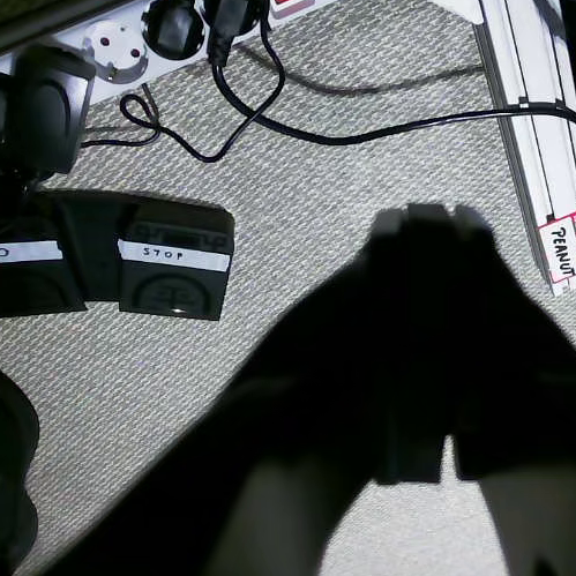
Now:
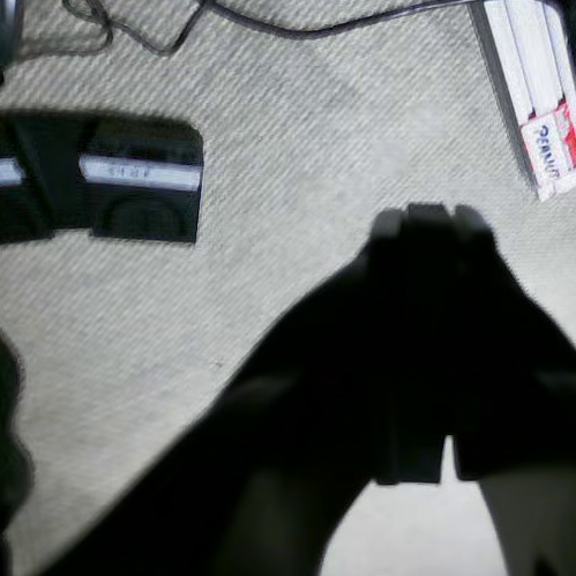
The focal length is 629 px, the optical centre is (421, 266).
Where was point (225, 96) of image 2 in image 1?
[259, 184]
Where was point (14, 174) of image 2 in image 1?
[56, 253]
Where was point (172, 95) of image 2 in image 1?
[210, 181]
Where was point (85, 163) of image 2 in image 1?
[123, 243]
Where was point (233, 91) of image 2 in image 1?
[267, 180]
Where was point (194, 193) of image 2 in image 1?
[222, 272]
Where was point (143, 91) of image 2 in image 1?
[183, 177]
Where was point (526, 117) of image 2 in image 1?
[545, 219]
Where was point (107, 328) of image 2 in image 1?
[127, 391]
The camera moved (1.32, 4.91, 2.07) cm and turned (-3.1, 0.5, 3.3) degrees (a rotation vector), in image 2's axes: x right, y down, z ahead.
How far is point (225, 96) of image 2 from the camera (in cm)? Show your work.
In image 1: (259, 184)
Lens distortion: small
With the camera's turn undone = (259, 184) rotated by (3.1, -0.5, -3.3) degrees = (246, 159)
Shift in y = 159 - 96 = 63 px
Pixels from centre = 159 - 266 = -107 px
Depth = (focal length * move down - pixels from centre * move ahead) / shift = (629 * 4.91 - (-107) * 2.07) / 63 = (3088.39 - (-221.49)) / 63 = 3309.88 / 63 = 52.5 cm
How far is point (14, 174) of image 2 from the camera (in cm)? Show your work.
In image 1: (56, 253)
Lens distortion: small
With the camera's turn undone = (56, 253) rotated by (3.1, -0.5, -3.3) degrees = (47, 240)
Shift in y = 240 - 174 = 66 px
Pixels from centre = 240 - 266 = -26 px
Depth = (focal length * move down - pixels from centre * move ahead) / shift = (629 * 4.91 - (-26) * 2.07) / 66 = (3088.39 - (-53.82)) / 66 = 3142.21 / 66 = 47.6 cm
